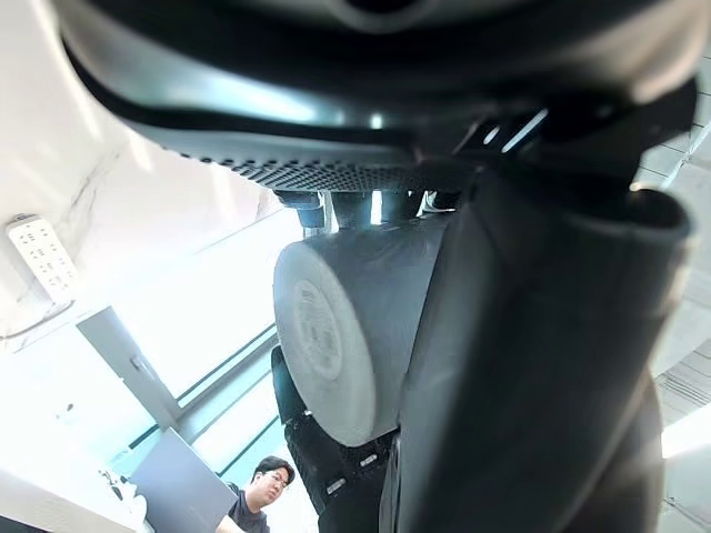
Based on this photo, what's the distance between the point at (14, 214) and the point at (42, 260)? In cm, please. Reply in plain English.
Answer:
The real-world distance between the point at (14, 214) and the point at (42, 260) is approximately 10.7 centimeters.
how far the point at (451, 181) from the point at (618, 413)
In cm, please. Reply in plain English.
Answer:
The distance from the point at (451, 181) to the point at (618, 413) is 4.9 centimeters.
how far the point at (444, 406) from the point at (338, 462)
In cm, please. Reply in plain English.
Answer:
As the crow flies, the point at (444, 406) to the point at (338, 462) is 11.8 centimeters.
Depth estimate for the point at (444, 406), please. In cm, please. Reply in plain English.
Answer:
The camera's distance to the point at (444, 406) comes out to 5.8 centimeters.
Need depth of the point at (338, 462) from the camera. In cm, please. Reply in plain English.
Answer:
The estimated depth of the point at (338, 462) from the camera is 15.4 centimeters.
